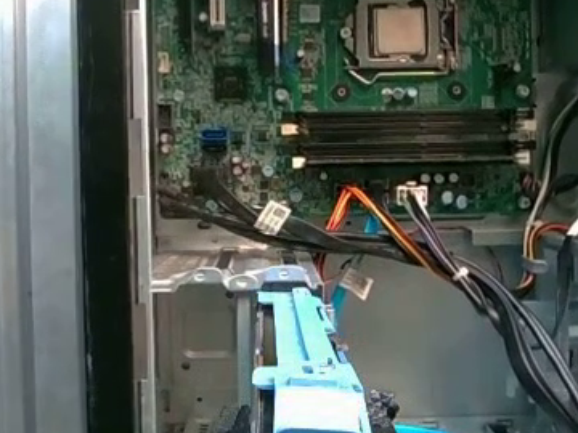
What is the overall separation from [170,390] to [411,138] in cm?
23.0

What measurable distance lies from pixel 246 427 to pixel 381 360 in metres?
0.31

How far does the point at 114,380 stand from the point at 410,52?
10.60 inches

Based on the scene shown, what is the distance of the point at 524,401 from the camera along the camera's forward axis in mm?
445

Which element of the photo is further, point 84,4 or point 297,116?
point 297,116

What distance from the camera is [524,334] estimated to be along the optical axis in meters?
0.34

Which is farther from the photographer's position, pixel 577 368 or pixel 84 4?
pixel 577 368

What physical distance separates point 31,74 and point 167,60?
0.10m

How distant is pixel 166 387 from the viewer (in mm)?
428

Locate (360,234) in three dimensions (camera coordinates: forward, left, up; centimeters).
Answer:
(36.7, -4.1, -1.0)

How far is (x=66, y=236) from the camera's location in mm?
424

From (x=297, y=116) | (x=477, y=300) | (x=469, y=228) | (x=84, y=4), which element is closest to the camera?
(x=84, y=4)

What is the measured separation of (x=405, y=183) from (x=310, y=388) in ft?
0.90

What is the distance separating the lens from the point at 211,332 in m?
0.43

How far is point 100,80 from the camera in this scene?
0.813 ft

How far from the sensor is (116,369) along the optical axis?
0.26 meters

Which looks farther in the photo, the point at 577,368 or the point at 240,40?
the point at 577,368

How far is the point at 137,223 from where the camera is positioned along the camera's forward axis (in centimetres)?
25.8

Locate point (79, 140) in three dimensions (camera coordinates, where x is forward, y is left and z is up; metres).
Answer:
(0.249, 0.084, 0.030)

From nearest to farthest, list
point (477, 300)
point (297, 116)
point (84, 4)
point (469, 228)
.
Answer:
point (84, 4) < point (477, 300) < point (297, 116) < point (469, 228)

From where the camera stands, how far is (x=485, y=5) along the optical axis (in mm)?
407

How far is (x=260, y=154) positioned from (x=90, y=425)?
8.04 inches

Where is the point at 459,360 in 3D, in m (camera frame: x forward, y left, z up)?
(0.444, -0.117, -0.098)
